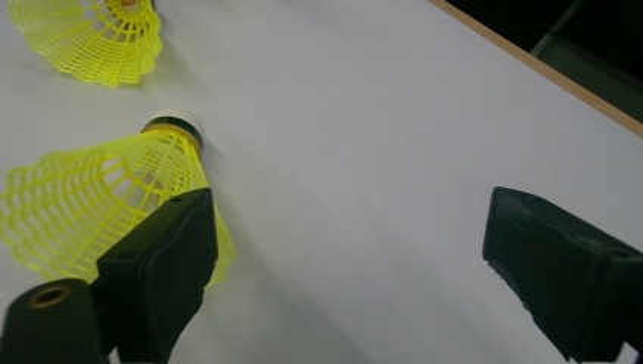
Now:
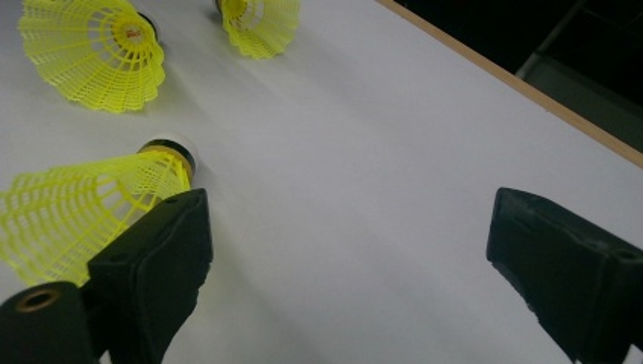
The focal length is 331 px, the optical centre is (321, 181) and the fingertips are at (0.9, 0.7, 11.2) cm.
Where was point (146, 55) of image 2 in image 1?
[143, 25]
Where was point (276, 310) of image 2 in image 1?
[290, 294]
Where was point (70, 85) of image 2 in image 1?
[61, 56]
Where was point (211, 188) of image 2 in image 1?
[217, 167]
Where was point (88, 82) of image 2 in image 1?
[81, 53]
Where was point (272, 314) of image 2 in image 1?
[285, 298]
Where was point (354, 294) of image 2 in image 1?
[364, 281]
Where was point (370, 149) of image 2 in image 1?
[380, 128]
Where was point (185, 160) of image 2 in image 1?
[193, 137]
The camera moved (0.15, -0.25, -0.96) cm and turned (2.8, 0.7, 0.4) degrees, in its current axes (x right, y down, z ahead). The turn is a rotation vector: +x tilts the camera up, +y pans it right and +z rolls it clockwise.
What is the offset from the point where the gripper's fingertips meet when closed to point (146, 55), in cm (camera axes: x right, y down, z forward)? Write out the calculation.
Same point in image 1: (143, 25)
Lens distortion: small
Corrected for the turn = (143, 25) rotated by (-2.8, -0.7, -0.4) degrees = (141, 45)
Disparity in y = 45 - 55 = -10 px
Pixels from centre = 45 - 181 = -136 px
Depth = (focal length * move down - pixels from centre * move ahead) / disparity = (331 * (-0.25) - (-136) * (-0.96)) / (-10) = (-82.75 - 130.56) / (-10) = -213.31 / (-10) = 21.3 cm
Right of the camera ≈ -11.3 cm
Down from the camera ≈ -8.3 cm
From the fingertips = (right, down, depth) - fingertips = (-11.3, -8.3, 21.3) - (0.9, 0.7, 11.2) = (-12.2, -9.0, 10.1) cm
Is that point where the fingertips would close? no
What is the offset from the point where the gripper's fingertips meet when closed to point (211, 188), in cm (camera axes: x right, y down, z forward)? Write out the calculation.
Same point in image 1: (217, 167)
Lens distortion: small
Corrected for the turn = (217, 167) rotated by (-2.8, -0.7, -0.4) degrees = (213, 184)
Disparity in y = 184 - 188 = -4 px, too small to triangulate
Depth ≈ 17.3 cm
Right of the camera = (x - centre x) * depth / focal length = (211 - 321) * 17.3 / 331 = -5.7 cm
Down from the camera = (y - centre y) * depth / focal length = (188 - 181) * 17.3 / 331 = 0.4 cm
From the fingertips = (right, down, depth) - fingertips = (-5.7, 0.4, 17.3) - (0.9, 0.7, 11.2) = (-6.6, -0.3, 6.1) cm
Is that point where the fingertips would close? no
